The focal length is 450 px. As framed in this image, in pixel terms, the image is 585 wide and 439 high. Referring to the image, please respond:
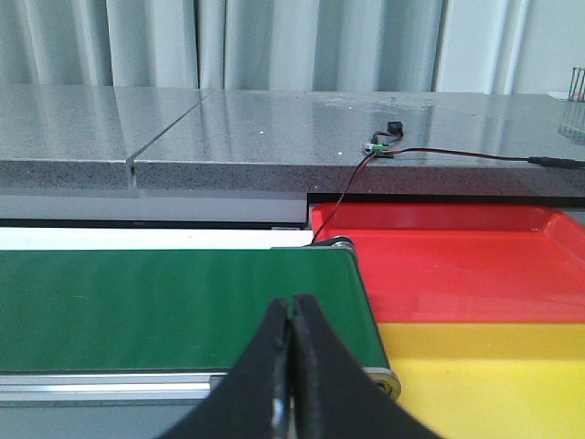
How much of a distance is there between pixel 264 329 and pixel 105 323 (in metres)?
0.26

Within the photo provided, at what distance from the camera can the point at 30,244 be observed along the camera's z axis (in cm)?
57.0

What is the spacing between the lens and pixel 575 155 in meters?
0.62

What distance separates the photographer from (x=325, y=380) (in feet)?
0.25

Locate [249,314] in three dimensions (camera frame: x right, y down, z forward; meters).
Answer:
(-0.029, 0.075, 0.323)

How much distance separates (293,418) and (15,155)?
0.61 m

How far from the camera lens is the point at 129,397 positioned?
274 mm

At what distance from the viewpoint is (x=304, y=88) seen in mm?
1185

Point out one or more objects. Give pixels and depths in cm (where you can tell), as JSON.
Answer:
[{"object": "wire", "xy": [365, 159]}, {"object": "red tray", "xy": [456, 260], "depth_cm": 52.8}, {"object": "yellow tray", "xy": [494, 367], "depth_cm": 36.8}]

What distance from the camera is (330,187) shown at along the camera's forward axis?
22.45 inches

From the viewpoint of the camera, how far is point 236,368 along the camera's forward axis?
0.08 metres

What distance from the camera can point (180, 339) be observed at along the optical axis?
29.7 cm

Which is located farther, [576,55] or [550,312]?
[576,55]

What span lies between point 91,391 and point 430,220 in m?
0.45

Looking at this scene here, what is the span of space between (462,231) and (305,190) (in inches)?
8.47

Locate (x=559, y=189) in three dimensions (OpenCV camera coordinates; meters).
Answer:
(0.337, -0.024, 0.567)

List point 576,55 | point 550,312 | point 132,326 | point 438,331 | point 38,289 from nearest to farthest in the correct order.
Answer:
1. point 132,326
2. point 38,289
3. point 438,331
4. point 550,312
5. point 576,55

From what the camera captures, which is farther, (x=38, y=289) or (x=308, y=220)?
(x=308, y=220)
